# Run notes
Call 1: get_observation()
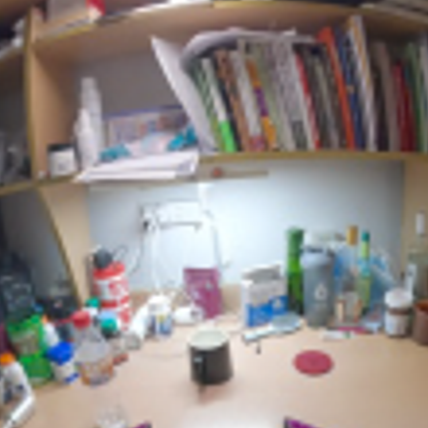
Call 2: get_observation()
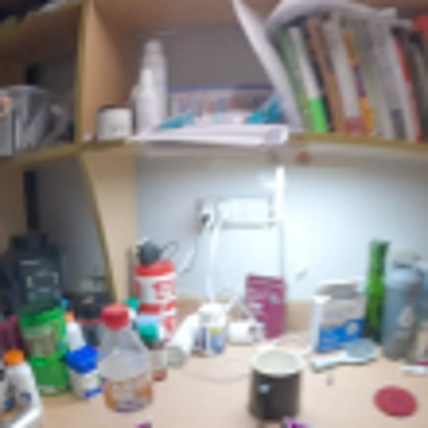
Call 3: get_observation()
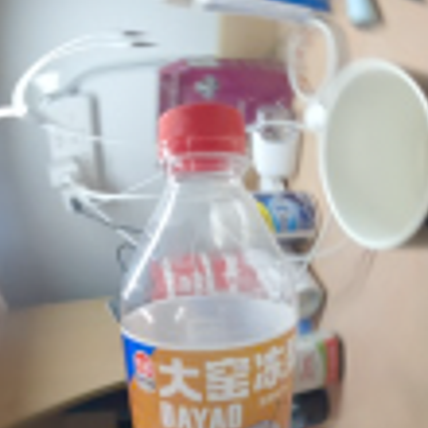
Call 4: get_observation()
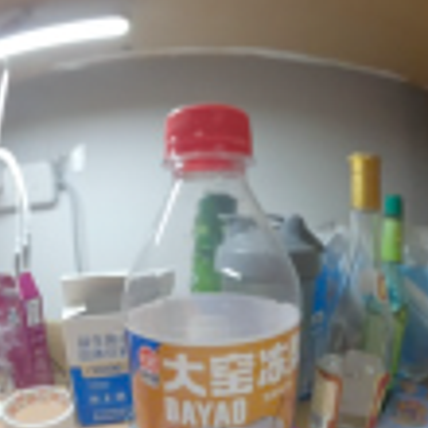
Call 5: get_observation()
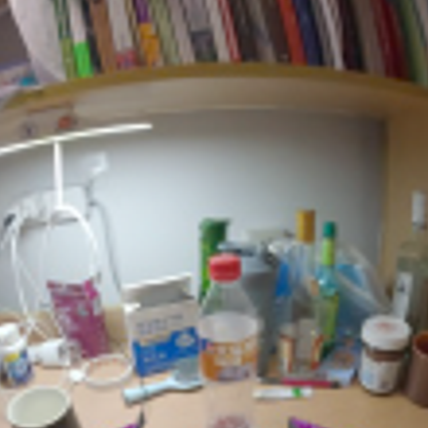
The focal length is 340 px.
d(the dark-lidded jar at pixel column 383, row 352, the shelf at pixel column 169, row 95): 0.494m
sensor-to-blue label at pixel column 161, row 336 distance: 0.544m
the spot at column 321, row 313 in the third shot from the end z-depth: 0.369m
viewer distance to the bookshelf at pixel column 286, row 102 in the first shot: 0.748m
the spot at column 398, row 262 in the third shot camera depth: 0.244m
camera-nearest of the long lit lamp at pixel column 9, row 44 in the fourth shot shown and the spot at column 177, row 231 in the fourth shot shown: the spot at column 177, row 231 in the fourth shot shown
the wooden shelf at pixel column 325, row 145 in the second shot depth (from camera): 0.610m
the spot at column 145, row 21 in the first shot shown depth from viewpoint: 0.692m
